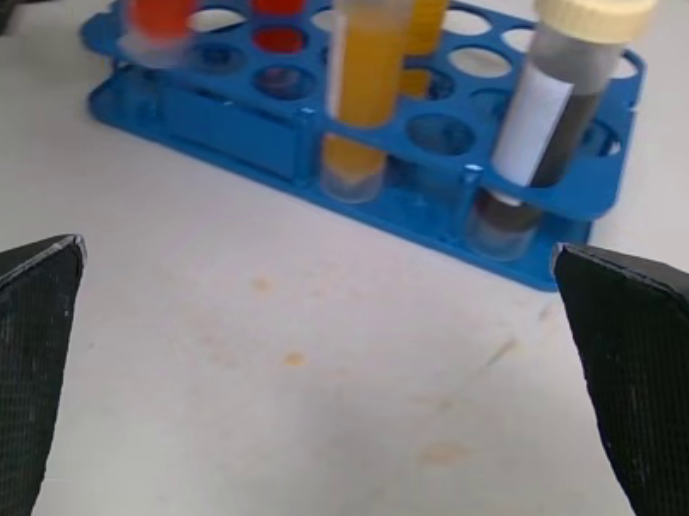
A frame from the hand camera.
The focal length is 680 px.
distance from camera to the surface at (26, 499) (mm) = 73
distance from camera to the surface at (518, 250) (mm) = 295
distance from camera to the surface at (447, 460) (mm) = 234
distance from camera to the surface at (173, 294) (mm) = 264
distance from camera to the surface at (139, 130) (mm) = 321
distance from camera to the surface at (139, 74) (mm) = 302
